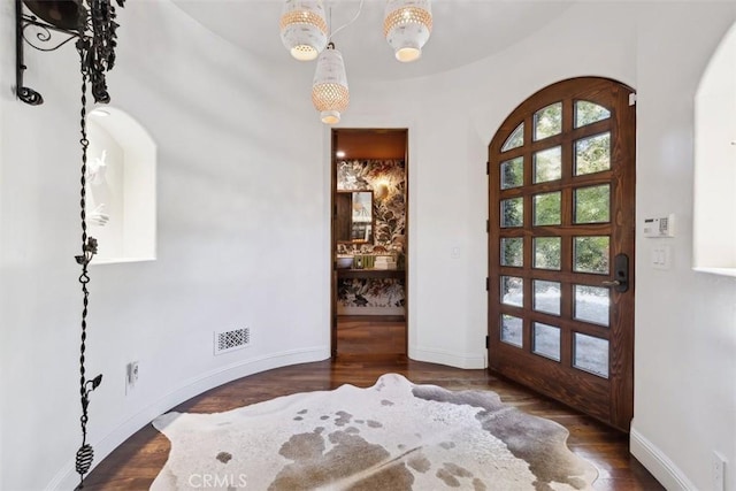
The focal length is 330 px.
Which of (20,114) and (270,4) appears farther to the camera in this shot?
(270,4)

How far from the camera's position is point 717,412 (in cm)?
133

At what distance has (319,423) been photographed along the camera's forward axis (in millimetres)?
2094

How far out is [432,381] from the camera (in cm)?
284

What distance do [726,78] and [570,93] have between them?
1.03 meters

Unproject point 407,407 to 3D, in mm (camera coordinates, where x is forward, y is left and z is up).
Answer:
(2322, -276, -1127)

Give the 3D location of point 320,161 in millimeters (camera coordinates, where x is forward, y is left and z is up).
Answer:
(3377, 482, 848)

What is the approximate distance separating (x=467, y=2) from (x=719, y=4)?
1357 mm

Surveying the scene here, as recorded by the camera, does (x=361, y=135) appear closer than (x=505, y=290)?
No

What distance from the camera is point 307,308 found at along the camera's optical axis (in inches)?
131

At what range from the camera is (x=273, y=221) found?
3.11m

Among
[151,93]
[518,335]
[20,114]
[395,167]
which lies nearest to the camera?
[20,114]

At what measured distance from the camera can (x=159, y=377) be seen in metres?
2.24

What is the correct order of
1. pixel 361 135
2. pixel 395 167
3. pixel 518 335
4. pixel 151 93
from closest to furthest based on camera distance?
pixel 151 93 < pixel 518 335 < pixel 361 135 < pixel 395 167

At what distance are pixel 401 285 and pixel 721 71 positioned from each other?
4.23 meters

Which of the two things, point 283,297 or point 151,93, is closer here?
point 151,93

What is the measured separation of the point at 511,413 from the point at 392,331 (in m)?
2.30

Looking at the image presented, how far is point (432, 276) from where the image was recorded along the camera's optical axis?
331cm

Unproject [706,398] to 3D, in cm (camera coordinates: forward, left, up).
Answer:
(139, -141, -64)

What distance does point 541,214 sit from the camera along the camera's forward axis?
263 centimetres

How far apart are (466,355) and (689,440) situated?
5.72 ft

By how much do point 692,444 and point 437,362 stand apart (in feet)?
6.45

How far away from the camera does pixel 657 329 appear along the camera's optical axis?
1.71 meters
